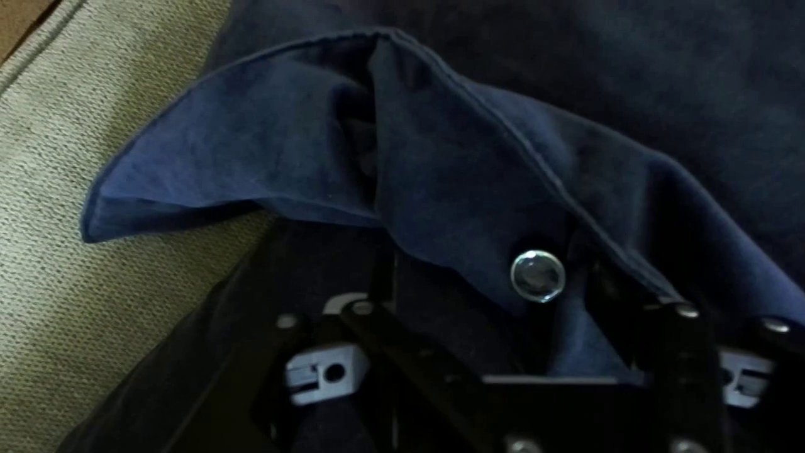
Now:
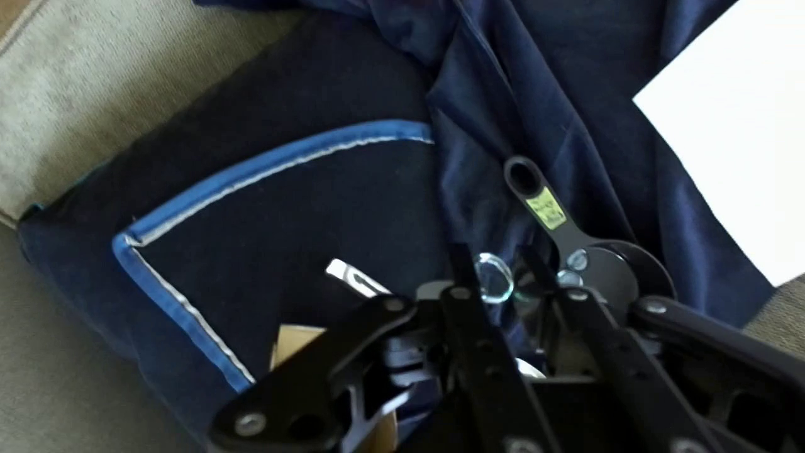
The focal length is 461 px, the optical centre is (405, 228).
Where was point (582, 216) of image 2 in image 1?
out of view
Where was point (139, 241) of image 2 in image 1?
out of view
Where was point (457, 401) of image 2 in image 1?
on the gripper
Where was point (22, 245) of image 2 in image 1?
out of view
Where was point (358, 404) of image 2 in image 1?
on the gripper
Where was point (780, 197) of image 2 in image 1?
out of view
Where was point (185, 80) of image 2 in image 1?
[92, 358]
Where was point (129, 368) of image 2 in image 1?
out of view
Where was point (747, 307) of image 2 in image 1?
out of view
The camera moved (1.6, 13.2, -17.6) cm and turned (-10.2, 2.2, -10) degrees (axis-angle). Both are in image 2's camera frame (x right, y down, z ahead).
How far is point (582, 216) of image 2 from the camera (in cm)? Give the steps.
Match in image 1: out of view, so can't triangulate
Estimated depth ≈ 34.2 cm
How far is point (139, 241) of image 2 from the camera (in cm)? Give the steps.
Match in image 1: out of view, so can't triangulate
Estimated depth ≈ 34.6 cm
